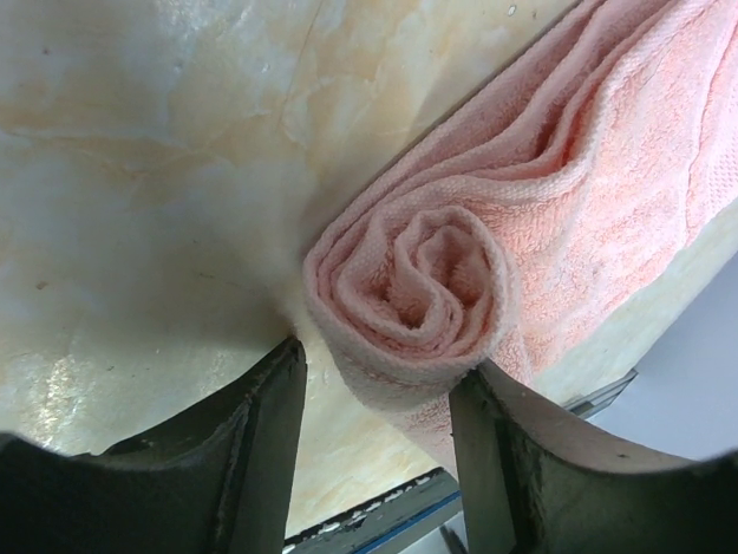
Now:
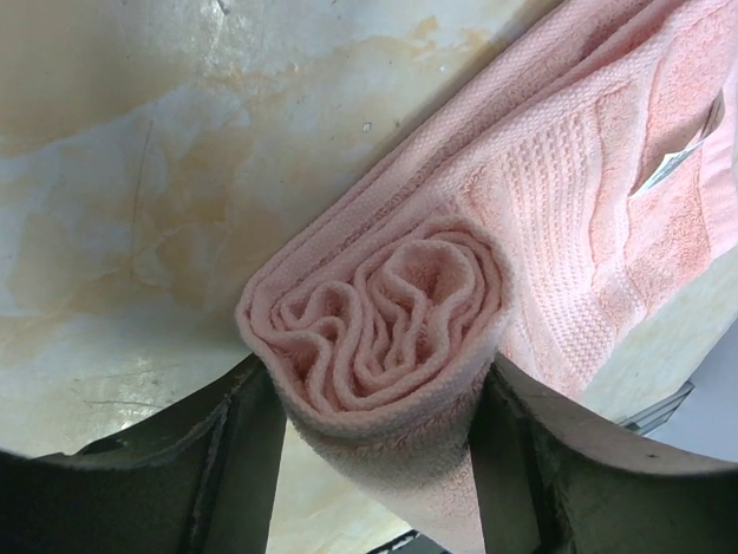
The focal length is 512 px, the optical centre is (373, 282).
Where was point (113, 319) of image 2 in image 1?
[247, 173]
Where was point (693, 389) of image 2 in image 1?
[637, 375]
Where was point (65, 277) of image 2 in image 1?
[220, 106]
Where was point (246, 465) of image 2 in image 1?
on the gripper
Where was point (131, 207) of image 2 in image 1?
[302, 36]
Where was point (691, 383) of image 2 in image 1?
[635, 370]
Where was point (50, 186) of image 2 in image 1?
out of view
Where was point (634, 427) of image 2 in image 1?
[589, 405]
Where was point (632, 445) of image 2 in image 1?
on the gripper
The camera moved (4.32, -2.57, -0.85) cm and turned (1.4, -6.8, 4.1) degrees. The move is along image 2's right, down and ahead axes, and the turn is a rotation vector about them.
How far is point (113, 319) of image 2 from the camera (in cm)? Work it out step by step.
In image 1: (247, 173)
Lens distortion: small
Without the rotation = (247, 173) rotated by (-1.4, 6.8, -4.1) degrees = (304, 195)
Disparity in x = 304 - 113 = 191 px
Pixels from centre = 304 - 373 = -69 px
Depth = (focal length * move right - pixels from centre * move ahead) / disparity = (512 * 4.32 - (-69) * (-0.85)) / 191 = (2211.84 - 58.65) / 191 = 2153.19 / 191 = 11.3 cm
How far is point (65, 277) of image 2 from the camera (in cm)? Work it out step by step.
In image 1: (220, 106)
Lens distortion: small
Without the rotation = (220, 106) rotated by (-1.4, 6.8, -4.1) degrees = (274, 134)
Disparity in x = 274 - 65 = 209 px
Pixels from centre = 274 - 373 = -99 px
Depth = (focal length * move right - pixels from centre * move ahead) / disparity = (512 * 4.32 - (-99) * (-0.85)) / 209 = (2211.84 - 84.15) / 209 = 2127.69 / 209 = 10.2 cm
